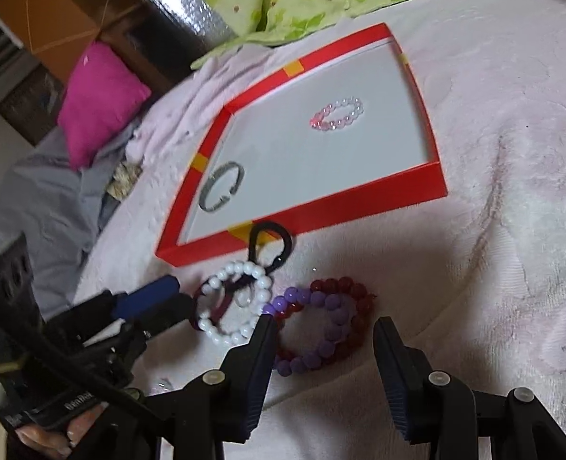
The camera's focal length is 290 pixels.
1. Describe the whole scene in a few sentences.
Several bracelets, including beaded ones in purple, dark red and white, lie on a pale cloth surface in front of a black gripper. Behind them is a white tray with red and yellow sides that holds a grey band and a small pale beaded loop. A bright pink cushion and grey fabric can be seen in the background.
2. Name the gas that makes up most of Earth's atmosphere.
Nitrogen
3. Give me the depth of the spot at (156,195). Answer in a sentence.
In camera coordinates, the spot at (156,195) has a depth of 47.0 centimetres.
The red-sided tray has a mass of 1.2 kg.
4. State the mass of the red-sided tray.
1.2 kg
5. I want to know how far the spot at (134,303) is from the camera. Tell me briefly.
The spot at (134,303) is at a depth of 20.1 centimetres.
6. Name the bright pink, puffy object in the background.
It is a cushion.
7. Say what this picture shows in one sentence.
A black gripper is positioned over beaded bracelets on a pale cloth, next to a shallow tray with a red rim.
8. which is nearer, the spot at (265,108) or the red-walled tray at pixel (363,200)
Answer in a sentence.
Comparing the spot at (265,108) with the red-walled tray at pixel (363,200), the nearer to the camera is the red-walled tray at pixel (363,200).
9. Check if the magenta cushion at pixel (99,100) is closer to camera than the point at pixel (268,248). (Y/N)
N
